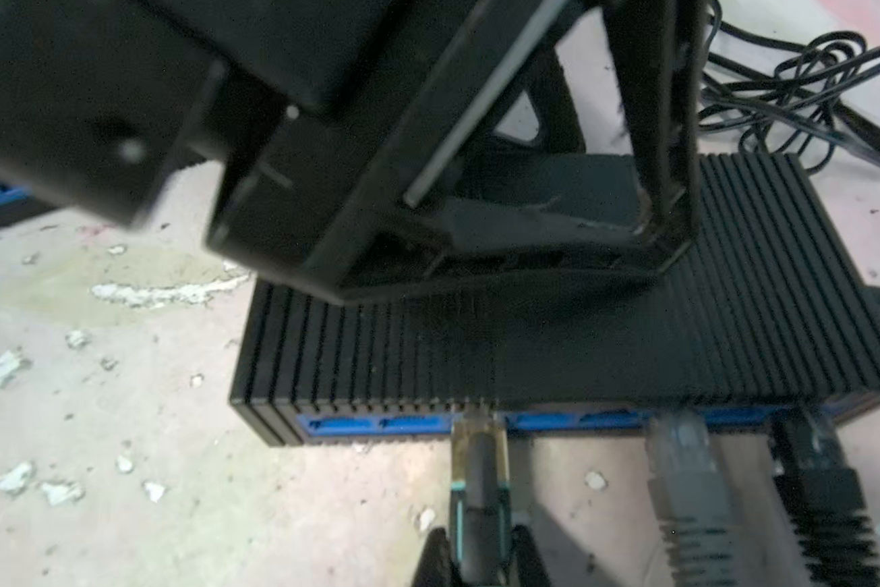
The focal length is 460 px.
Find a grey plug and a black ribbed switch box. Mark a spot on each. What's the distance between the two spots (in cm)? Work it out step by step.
Grey plug: at (685, 461), depth ≈ 9.3 cm
Black ribbed switch box: at (763, 299), depth ≈ 10.5 cm
Gap across the image ≈ 3.8 cm
Depth gap = 10.5 − 9.3 = 1.2 cm
Straight-line distance = √(gap across the image² + depth gap²) = √(3.8² + 1.2²) = 4.0 cm
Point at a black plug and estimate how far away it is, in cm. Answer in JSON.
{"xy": [818, 482], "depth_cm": 9.2}
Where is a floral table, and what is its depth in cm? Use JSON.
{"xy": [97, 566], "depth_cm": 9.6}
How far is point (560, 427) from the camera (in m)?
0.10
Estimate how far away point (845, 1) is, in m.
0.23
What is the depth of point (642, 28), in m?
0.06
